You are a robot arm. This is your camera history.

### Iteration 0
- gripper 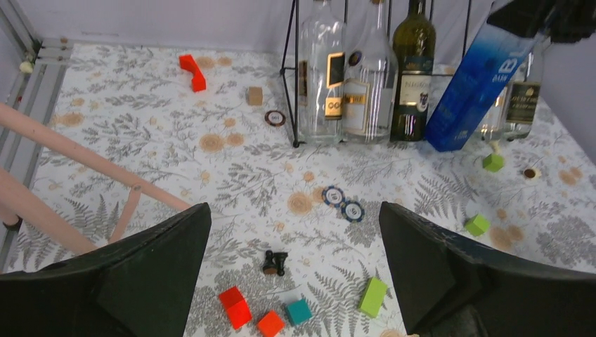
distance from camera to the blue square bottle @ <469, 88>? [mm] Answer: The blue square bottle @ <469, 88> sits about 483 mm away.
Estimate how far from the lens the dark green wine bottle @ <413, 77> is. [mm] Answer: I'd estimate 517 mm.

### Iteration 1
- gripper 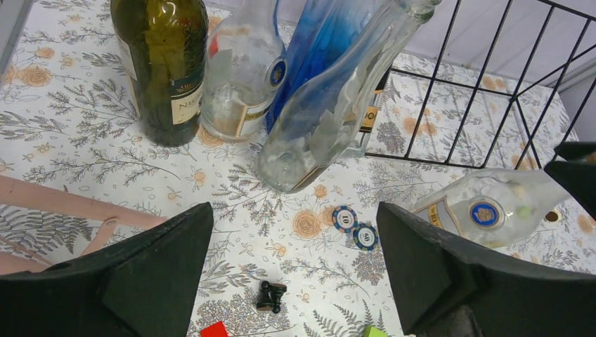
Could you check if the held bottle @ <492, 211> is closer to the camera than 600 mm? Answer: yes
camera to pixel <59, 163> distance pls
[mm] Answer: Depth: 348 mm.
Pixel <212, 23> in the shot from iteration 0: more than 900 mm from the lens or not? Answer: no
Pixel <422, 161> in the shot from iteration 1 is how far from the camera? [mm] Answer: About 530 mm.
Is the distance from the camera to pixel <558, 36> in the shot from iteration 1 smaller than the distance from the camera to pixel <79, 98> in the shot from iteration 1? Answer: no
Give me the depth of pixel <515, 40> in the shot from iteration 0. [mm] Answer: The camera is 405 mm from pixel <515, 40> in the shot from iteration 0.
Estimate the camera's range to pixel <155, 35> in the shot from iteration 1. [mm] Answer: 234 mm from the camera.
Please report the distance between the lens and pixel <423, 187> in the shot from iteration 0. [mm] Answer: Roughly 560 mm.
